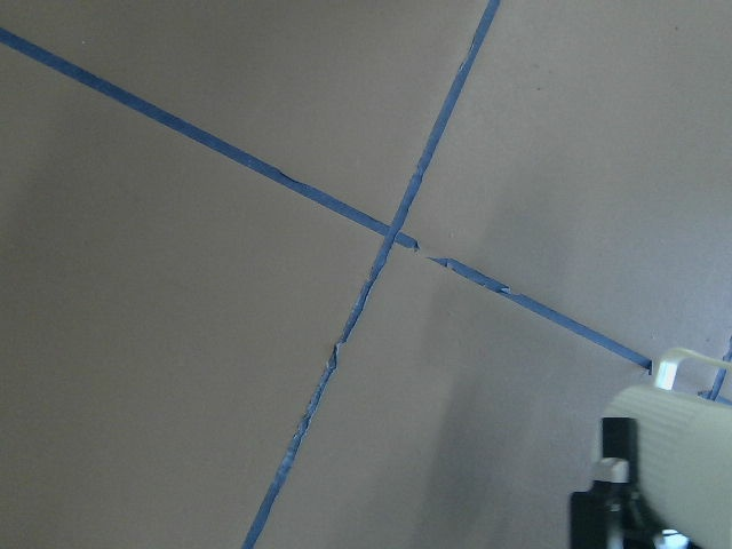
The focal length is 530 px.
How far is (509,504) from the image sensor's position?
1.648 ft

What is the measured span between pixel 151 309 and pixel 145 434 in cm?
9.8

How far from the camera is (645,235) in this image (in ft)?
1.758

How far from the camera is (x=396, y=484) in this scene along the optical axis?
1.549ft

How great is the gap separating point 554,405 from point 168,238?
1.251 feet

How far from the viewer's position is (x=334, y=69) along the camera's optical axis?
1.471 feet

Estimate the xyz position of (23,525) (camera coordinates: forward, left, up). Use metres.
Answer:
(0.395, 0.257, -0.186)

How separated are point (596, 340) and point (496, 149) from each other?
0.212m

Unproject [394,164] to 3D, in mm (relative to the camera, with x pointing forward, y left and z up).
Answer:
(464, -24, 99)

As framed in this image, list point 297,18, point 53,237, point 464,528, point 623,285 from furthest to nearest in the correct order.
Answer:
point 623,285 → point 464,528 → point 297,18 → point 53,237

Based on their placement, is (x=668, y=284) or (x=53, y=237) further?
(x=668, y=284)

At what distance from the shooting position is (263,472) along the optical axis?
0.441 meters

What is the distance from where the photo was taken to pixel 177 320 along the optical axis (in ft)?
1.380

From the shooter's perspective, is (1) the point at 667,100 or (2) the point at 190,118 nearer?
(2) the point at 190,118

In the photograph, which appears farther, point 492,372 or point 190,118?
point 492,372

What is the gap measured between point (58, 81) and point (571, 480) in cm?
56.5

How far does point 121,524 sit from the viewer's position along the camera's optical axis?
41.3cm

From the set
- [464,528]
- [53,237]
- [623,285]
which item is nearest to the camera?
[53,237]

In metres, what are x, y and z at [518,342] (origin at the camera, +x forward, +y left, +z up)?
(0.501, -0.143, -0.061)

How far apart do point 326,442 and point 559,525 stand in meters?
0.253

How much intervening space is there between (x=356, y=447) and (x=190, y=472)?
0.137 meters

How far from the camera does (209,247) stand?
0.426 metres

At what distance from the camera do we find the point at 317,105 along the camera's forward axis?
446 millimetres
